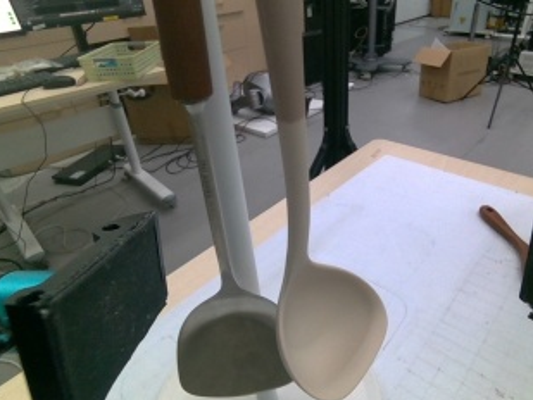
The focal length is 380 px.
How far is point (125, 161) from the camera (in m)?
2.21
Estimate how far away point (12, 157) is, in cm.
155.4
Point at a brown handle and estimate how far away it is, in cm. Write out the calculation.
Position in the image: (181, 45)
Edge pixels: (163, 52), (206, 50)
Span in pixels = √((206 - 163)² + (52 - 50)²) = 43 px
Physical span ≈ 1.6 cm
Depth = focal length × physical span / span in pixels = 380 × 1.6 / 43 = 14.1 cm
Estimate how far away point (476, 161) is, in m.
2.05
